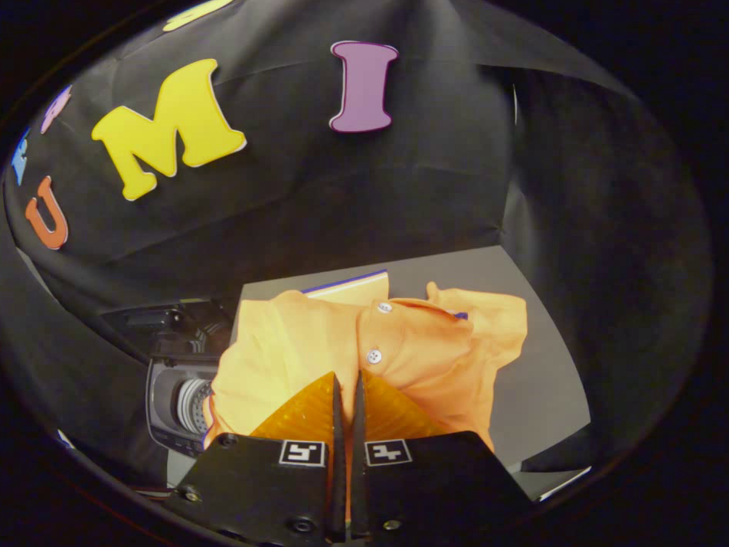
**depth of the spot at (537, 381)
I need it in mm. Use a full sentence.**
The spot at (537, 381) sits 184 mm from the camera.

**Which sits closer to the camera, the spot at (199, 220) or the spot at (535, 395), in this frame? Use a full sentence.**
Depth-wise, of the spot at (199, 220) and the spot at (535, 395), the nearer is the spot at (535, 395).

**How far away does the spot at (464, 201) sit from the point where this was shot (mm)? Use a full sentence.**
Along the camera's viewing axis, the spot at (464, 201) is 605 mm out.

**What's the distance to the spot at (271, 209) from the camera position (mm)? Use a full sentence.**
The spot at (271, 209) appears at a camera distance of 587 mm.

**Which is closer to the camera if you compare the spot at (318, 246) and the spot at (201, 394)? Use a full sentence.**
Checking the spot at (318, 246) against the spot at (201, 394), the one with less depth is the spot at (201, 394).

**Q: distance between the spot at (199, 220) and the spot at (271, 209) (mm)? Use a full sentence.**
distance from the spot at (199, 220) to the spot at (271, 209) is roughly 205 mm

